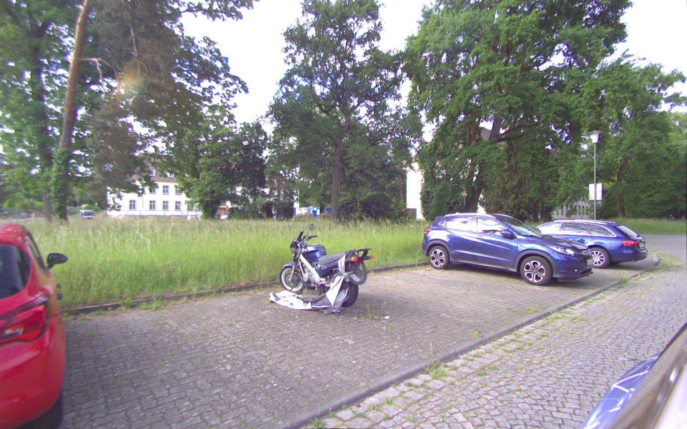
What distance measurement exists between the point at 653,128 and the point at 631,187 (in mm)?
7970

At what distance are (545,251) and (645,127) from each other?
55987 millimetres

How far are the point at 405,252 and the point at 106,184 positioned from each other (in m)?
15.6

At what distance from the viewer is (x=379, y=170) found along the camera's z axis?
31.9 meters

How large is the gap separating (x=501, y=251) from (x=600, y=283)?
230cm

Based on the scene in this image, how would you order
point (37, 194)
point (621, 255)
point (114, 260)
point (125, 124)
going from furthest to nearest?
point (37, 194) → point (125, 124) → point (621, 255) → point (114, 260)

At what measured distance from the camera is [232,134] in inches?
1942

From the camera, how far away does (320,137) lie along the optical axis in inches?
896

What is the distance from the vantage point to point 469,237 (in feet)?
30.9

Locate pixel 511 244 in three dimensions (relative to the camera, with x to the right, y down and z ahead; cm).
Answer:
(417, 80, 859)

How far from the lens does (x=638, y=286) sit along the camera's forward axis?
819 cm

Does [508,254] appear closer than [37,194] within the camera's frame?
Yes

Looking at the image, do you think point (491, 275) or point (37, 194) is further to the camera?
point (37, 194)

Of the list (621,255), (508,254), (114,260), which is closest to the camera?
(114,260)

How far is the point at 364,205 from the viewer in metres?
35.5

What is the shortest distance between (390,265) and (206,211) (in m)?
46.0

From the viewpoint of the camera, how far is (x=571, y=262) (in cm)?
774

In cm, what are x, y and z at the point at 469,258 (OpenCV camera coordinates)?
(348, 124, 949)

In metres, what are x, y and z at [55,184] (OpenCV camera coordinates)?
(-15.98, -1.42, 20.04)

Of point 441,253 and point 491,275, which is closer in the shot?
point 491,275

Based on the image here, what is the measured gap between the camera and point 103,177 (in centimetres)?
1788

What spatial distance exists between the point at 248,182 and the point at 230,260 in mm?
42302

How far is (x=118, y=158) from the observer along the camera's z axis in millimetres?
18551
